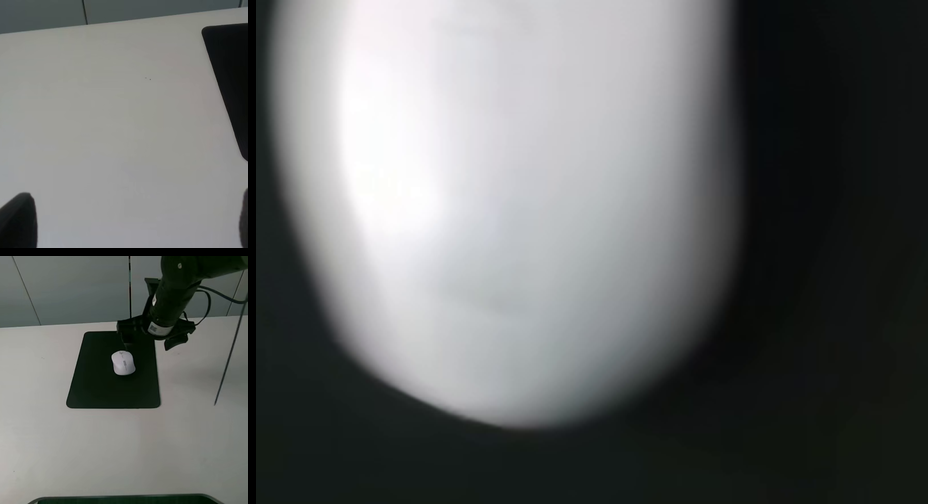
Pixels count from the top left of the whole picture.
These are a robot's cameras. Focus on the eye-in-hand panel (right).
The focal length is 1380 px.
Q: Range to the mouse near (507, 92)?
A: ~21.8 centimeters
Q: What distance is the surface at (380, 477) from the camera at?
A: ~26.8 centimeters
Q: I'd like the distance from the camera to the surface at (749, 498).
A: ~24.8 centimeters
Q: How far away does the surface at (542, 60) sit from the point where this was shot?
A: ~21.8 centimeters
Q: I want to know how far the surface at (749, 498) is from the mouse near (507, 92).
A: ~8.5 centimeters
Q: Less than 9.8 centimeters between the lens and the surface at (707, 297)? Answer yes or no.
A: no
